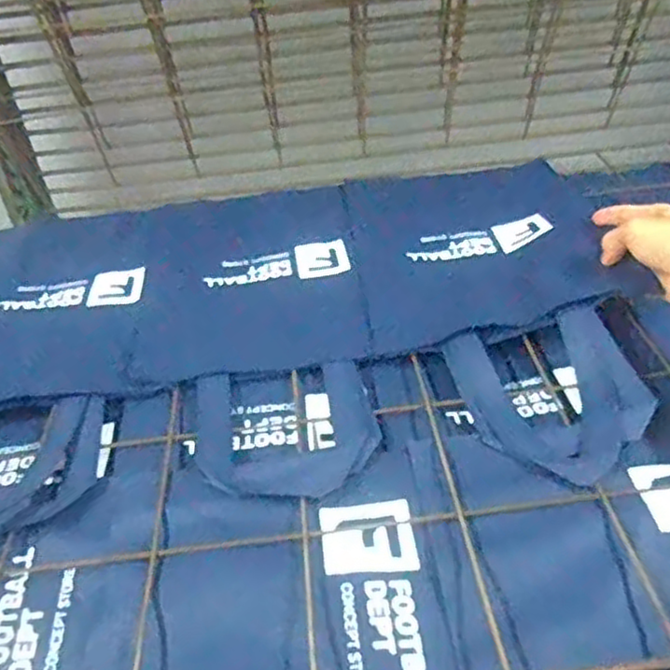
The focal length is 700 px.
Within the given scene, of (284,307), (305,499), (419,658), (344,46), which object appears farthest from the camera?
(344,46)

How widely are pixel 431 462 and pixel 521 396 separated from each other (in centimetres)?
10.6

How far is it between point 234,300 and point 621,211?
0.373 m

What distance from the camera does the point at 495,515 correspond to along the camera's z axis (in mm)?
464

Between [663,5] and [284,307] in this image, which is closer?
[284,307]

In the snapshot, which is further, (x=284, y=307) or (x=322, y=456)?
(x=284, y=307)

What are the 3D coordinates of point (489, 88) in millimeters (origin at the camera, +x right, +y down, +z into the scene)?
(177, -283, 799)

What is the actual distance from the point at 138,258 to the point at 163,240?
4.2 cm

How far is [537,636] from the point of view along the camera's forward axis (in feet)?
1.324

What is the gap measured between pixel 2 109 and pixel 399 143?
444 millimetres

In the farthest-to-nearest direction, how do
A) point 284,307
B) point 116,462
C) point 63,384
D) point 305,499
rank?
point 284,307 > point 63,384 > point 116,462 > point 305,499

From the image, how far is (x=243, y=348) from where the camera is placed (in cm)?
61.7

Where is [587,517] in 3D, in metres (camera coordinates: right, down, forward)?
(0.164, 0.118, 0.452)

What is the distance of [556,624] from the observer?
408mm

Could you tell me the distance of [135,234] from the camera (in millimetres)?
782

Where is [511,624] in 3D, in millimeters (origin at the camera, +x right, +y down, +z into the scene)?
(104, 170, 409)

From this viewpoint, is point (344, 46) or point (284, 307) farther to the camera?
point (344, 46)

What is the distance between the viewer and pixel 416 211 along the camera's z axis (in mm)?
787

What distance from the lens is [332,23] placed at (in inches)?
28.43

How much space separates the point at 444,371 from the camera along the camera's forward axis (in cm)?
57.0

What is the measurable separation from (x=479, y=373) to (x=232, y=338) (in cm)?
22.3

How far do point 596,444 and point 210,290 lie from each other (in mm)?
394

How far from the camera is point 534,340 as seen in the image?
0.596 m
